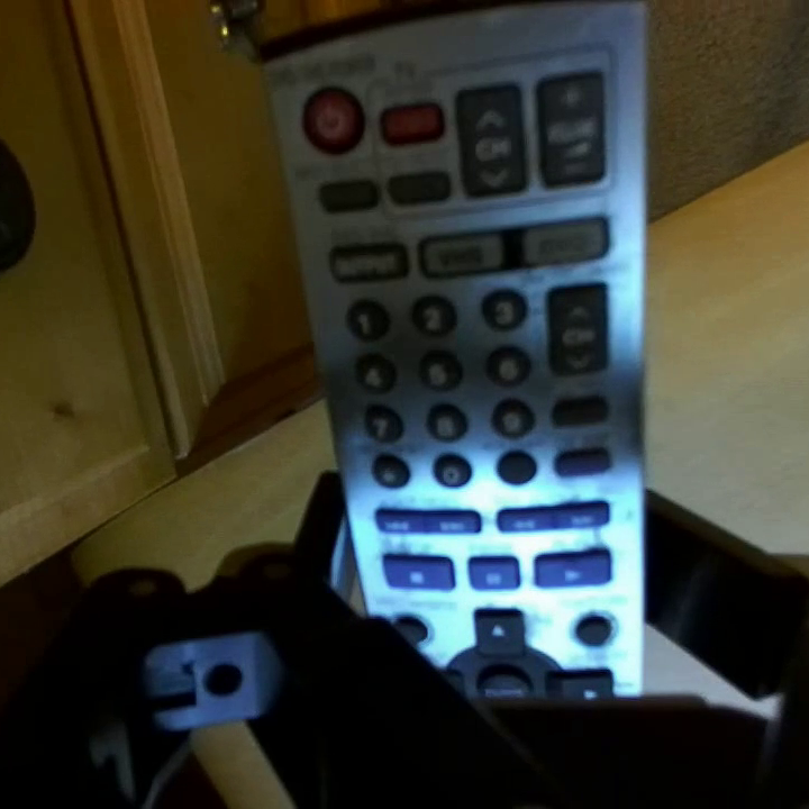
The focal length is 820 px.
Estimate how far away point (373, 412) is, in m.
0.132
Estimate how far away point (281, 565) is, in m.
0.125
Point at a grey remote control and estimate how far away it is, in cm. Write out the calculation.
Pixel: (482, 358)
Edge pixels: (316, 348), (643, 348)
Apparent span = 643 - 316 = 327 px
Real span ≈ 4.9 cm
Depth = focal length · real span / apparent span = 820 · 4.9 / 327 = 12.3 cm
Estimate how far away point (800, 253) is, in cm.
17.7
